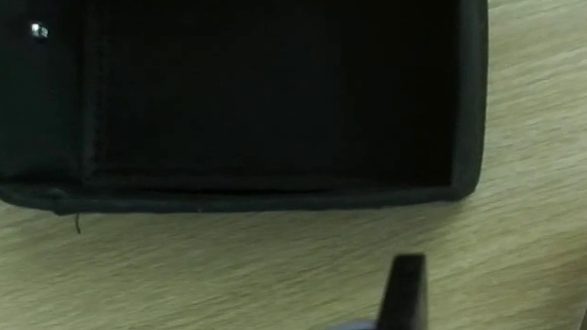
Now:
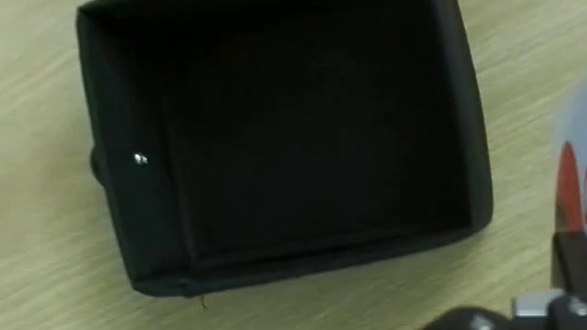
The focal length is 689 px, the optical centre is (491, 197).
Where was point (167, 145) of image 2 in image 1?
[84, 22]
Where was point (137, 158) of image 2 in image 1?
[34, 29]
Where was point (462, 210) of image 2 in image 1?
[441, 171]
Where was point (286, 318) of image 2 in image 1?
[197, 269]
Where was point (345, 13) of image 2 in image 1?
out of view
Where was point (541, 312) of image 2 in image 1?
on the gripper
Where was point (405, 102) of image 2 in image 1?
[394, 24]
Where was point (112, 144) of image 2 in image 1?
out of view
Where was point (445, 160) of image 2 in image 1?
[431, 106]
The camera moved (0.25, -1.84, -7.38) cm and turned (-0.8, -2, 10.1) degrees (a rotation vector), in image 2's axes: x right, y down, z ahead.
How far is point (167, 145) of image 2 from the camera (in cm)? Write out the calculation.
Same point in image 1: (84, 22)
Lens distortion: small
With the camera's turn undone = (84, 22) rotated by (0.8, 2, -10.1) degrees = (90, 86)
Parallax in x = 90 - 167 = -77 px
Pixels from centre = 90 - 491 = -401 px
Depth = (focal length · move right - pixels from centre · move ahead) / parallax = (689 · 0.25 - (-401) · (-7.38)) / (-77) = (172.25 - 2959.38) / (-77) = -2787.13 / (-77) = 36.2 cm
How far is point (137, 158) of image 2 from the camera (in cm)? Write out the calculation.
Same point in image 1: (34, 29)
Lens distortion: small
With the camera's turn undone = (34, 29) rotated by (0.8, 2, -10.1) degrees = (44, 102)
Parallax in x = 44 - 137 = -93 px
Pixels from centre = 44 - 491 = -447 px
Depth = (focal length · move right - pixels from centre · move ahead) / parallax = (689 · 0.25 - (-447) · (-7.38)) / (-93) = (172.25 - 3298.86) / (-93) = -3126.61 / (-93) = 33.6 cm
